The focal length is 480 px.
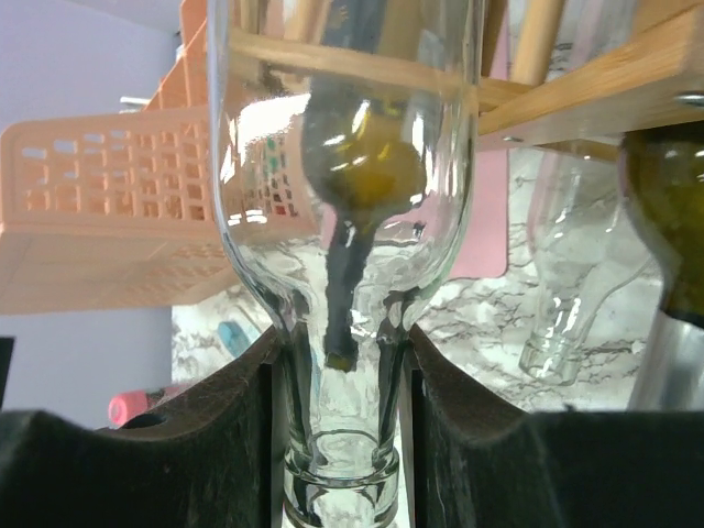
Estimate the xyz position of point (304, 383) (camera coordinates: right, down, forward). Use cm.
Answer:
(-1.1, 2.7, 11.0)

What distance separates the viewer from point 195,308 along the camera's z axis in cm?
75.2

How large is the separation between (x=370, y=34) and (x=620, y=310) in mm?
269

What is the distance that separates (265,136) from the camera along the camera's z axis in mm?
88

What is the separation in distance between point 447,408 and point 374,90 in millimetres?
55

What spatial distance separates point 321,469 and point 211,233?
354 millimetres

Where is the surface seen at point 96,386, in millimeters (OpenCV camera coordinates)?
(-416, 200, 783)

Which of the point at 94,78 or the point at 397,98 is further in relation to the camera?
the point at 94,78

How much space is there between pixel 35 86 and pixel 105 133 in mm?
455

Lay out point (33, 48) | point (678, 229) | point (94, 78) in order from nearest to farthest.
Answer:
point (678, 229) < point (33, 48) < point (94, 78)

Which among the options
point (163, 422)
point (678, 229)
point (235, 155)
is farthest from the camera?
point (678, 229)

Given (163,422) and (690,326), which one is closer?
(163,422)

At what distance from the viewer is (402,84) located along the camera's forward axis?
8.3 cm

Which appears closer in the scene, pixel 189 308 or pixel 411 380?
pixel 411 380

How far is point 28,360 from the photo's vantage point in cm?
72.2

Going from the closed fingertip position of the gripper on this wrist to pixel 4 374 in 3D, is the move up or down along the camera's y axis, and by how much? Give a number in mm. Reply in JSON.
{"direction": "down", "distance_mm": 54}

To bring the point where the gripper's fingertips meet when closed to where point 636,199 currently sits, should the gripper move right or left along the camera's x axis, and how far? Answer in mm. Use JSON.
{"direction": "right", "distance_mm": 81}

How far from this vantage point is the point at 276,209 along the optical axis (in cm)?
9.1

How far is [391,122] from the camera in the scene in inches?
3.32

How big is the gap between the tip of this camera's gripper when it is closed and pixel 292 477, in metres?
0.048

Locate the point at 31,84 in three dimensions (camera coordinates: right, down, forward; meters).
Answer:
(-0.478, -0.268, 0.721)

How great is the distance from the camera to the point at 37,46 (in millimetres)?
725

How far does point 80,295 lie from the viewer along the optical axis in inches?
21.49

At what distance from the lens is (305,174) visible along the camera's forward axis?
88 mm

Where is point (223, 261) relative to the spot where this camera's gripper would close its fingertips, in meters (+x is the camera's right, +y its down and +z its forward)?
(-0.137, -0.023, 0.368)

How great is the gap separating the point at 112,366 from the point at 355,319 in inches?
32.23

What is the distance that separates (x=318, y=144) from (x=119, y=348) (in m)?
0.831
